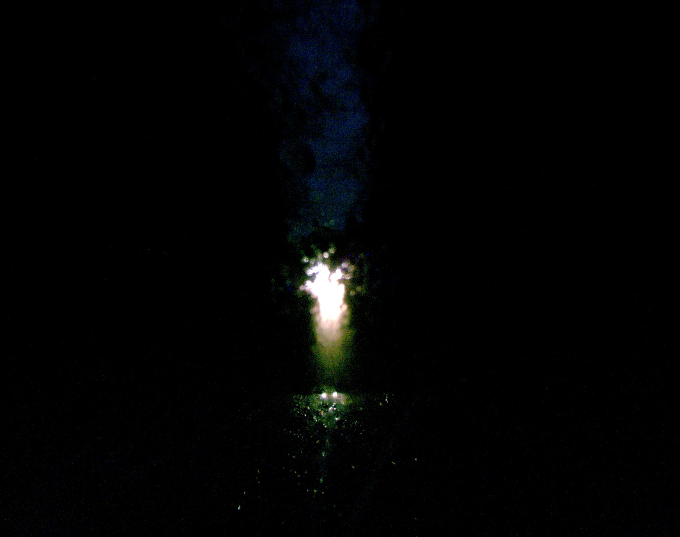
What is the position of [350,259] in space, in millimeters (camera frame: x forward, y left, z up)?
(74712, -2841, 3762)

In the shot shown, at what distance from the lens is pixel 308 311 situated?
31.4ft

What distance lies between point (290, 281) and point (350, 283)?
10.5 metres

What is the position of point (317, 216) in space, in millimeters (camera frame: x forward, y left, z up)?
(17883, 1779, 4097)

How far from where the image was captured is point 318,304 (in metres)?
11.6

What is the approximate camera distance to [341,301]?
11986 millimetres

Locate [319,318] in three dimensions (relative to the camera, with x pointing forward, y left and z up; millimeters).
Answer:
(8293, 746, -1637)

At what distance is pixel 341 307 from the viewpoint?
10.3 m

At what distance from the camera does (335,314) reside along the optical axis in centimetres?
873

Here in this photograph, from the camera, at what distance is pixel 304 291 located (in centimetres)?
1777

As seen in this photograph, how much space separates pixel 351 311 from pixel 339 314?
1.96 ft

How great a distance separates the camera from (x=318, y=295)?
50.0ft

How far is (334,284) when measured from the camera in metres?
26.9

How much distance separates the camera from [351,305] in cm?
1092
